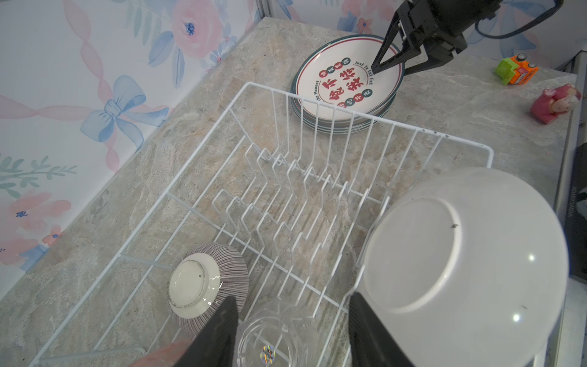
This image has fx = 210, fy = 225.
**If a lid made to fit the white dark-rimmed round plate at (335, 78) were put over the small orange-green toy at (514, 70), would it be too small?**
no

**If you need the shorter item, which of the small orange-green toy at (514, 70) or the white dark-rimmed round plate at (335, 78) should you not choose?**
the white dark-rimmed round plate

